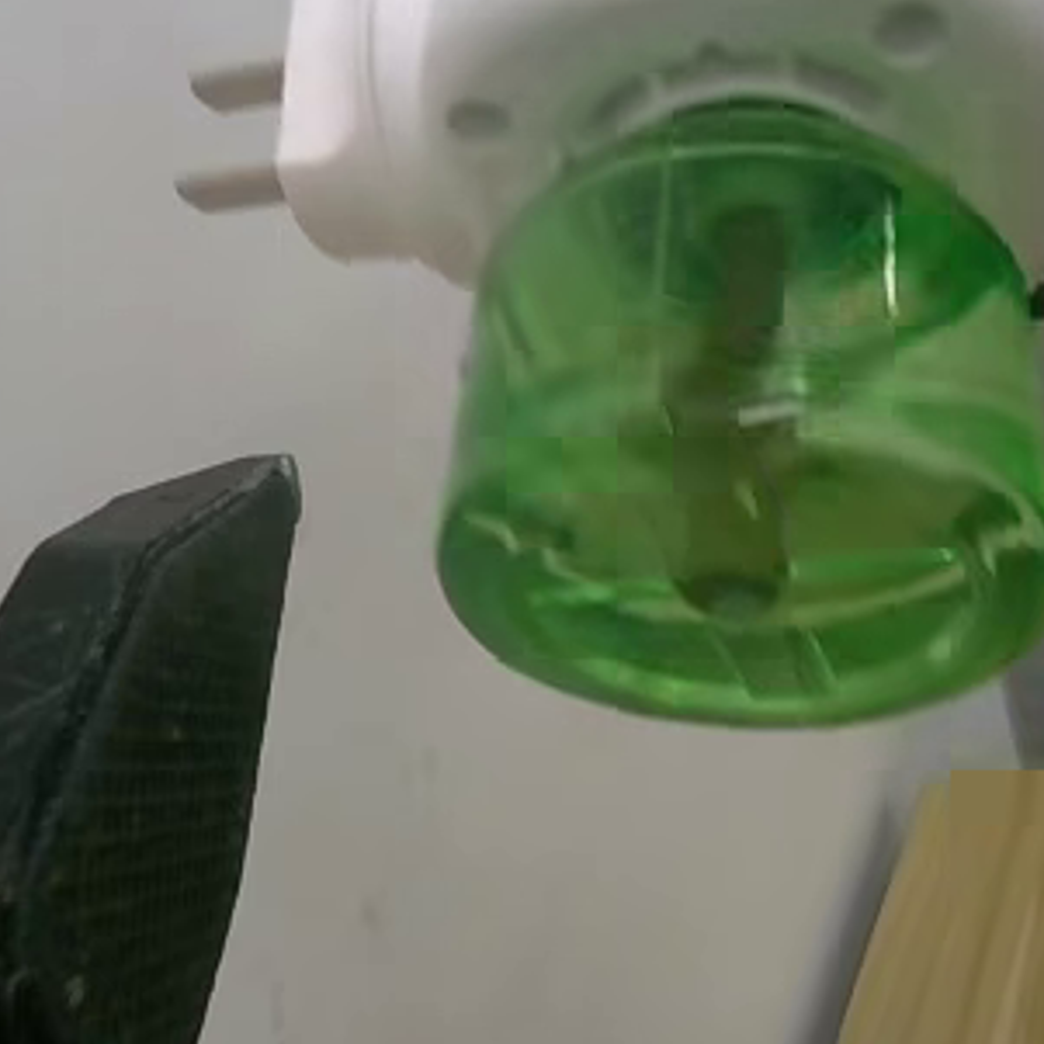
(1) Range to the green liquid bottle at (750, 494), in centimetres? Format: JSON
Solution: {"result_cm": 8.7}
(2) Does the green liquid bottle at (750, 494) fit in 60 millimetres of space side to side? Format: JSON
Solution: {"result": true}
